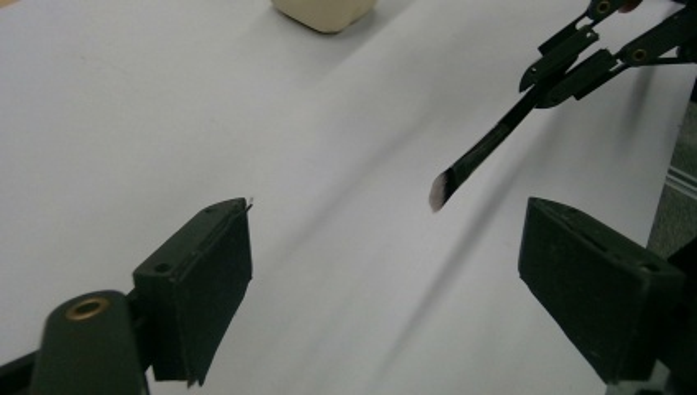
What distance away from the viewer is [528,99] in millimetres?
188

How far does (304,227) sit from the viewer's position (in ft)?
0.702

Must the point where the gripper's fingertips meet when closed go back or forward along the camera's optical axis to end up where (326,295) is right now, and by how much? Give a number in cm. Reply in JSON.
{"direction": "forward", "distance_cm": 8.1}

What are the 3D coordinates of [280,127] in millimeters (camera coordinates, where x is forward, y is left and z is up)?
(253, 49, 50)

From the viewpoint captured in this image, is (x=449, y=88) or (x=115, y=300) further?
(x=449, y=88)

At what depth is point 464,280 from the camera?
205 mm

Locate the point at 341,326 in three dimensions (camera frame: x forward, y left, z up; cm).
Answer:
(18.7, 0.4, -6.7)

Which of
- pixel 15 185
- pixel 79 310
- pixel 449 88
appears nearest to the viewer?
pixel 79 310

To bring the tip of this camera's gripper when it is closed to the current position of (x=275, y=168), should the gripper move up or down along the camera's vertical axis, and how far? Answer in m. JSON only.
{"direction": "up", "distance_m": 0.026}

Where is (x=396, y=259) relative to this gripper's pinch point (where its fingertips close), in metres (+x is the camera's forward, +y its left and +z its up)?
(0.095, -0.018, -0.028)

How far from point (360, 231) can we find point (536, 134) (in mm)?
160

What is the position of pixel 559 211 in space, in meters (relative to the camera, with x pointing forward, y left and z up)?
(0.086, -0.051, -0.003)

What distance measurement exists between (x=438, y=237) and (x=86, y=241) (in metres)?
0.203

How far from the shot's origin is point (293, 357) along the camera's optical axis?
0.177 m

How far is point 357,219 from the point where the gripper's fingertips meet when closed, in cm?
10.7

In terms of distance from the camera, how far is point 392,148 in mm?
250

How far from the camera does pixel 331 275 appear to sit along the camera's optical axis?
0.657 feet

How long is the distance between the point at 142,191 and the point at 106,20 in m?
0.182

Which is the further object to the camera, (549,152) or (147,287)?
(549,152)

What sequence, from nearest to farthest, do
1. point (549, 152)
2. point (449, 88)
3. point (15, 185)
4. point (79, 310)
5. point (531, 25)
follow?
point (79, 310) → point (15, 185) → point (549, 152) → point (449, 88) → point (531, 25)

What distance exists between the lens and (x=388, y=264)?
0.207 m

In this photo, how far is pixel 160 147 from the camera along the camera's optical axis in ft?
0.772

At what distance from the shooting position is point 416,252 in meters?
0.212

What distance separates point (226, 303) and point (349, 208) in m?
0.145

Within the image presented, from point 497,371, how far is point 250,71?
261 mm

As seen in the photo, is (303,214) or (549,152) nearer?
(303,214)

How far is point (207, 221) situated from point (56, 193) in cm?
19.1
